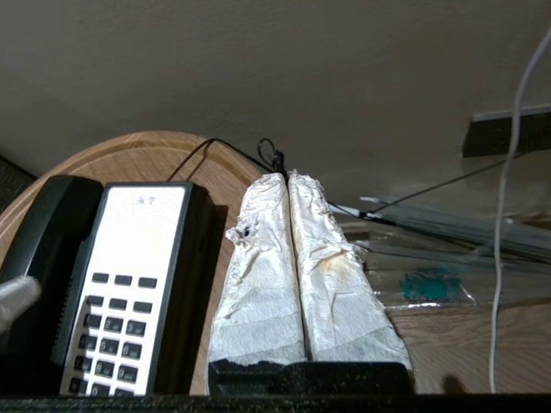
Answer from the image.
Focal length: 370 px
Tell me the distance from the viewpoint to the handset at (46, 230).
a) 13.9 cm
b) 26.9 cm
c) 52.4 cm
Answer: b)
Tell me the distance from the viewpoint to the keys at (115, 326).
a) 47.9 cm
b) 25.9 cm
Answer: b)
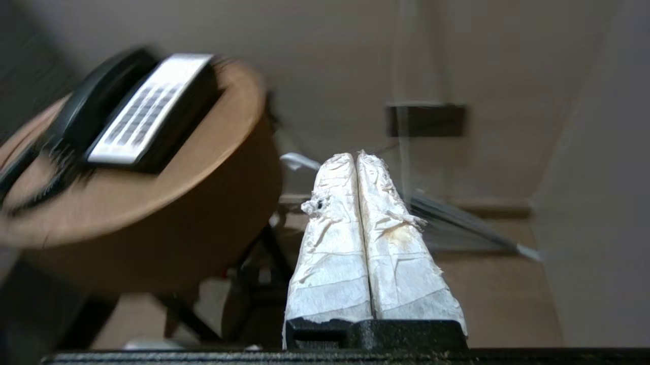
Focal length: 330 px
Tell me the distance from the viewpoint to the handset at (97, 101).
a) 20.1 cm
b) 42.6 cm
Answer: b)
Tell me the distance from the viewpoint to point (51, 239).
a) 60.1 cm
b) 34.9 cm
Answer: b)
